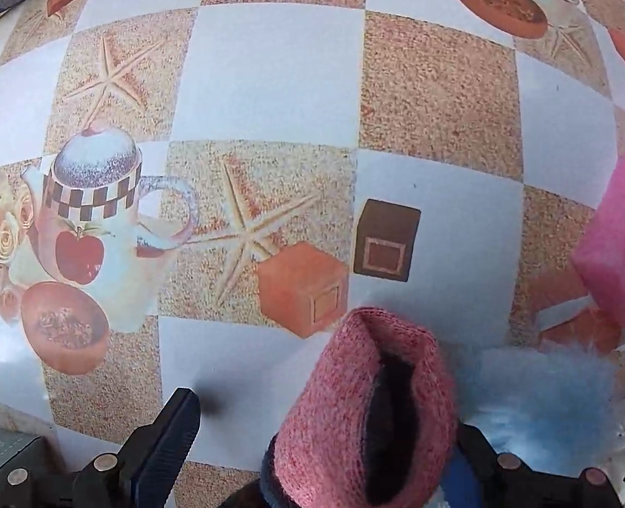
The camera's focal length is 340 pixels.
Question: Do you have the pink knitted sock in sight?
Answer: yes

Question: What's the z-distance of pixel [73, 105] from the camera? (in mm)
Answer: 107 mm

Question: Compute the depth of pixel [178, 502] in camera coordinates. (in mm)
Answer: 114 mm

